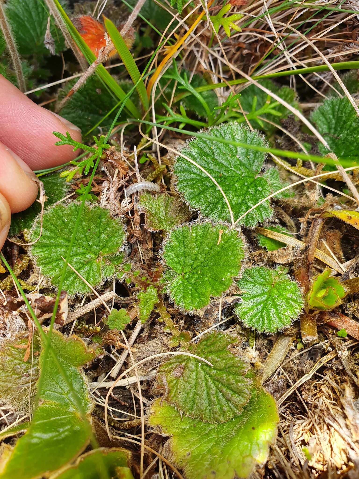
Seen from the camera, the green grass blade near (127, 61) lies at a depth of 11 cm.
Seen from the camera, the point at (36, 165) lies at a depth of 12 cm.
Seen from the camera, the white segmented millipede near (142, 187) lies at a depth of 12 cm.
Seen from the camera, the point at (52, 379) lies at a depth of 10 cm.
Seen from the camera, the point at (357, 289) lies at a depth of 11 cm.
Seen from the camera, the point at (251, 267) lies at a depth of 11 cm.
